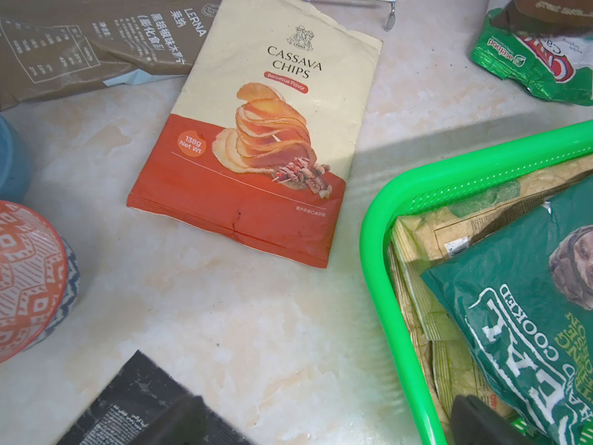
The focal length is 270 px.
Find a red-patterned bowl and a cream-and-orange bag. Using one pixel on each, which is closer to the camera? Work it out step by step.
Red-patterned bowl: at (21, 250), depth ≈ 18.9 cm
Cream-and-orange bag: at (246, 169), depth ≈ 26.8 cm
Comparison: 18.9 < 26.8
Answer: red-patterned bowl
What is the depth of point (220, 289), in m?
0.255
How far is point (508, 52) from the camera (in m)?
0.351
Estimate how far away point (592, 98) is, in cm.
39.4
